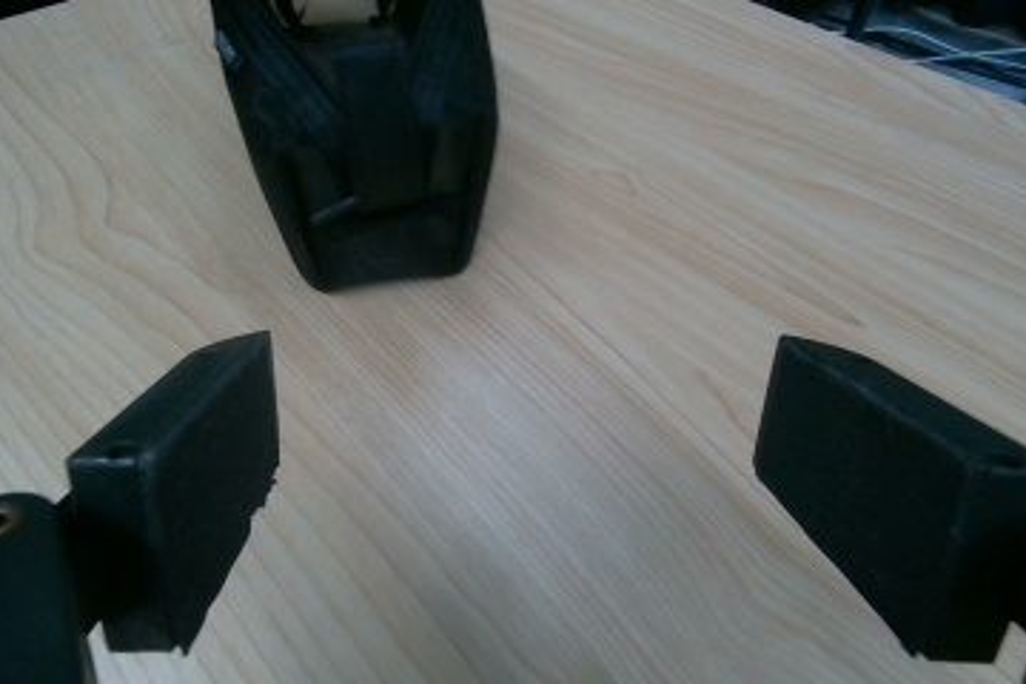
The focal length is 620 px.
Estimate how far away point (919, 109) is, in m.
0.287
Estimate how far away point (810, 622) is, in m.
0.146
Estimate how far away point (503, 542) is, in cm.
15.7
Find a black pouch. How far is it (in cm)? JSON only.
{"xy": [366, 101], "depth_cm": 15.7}
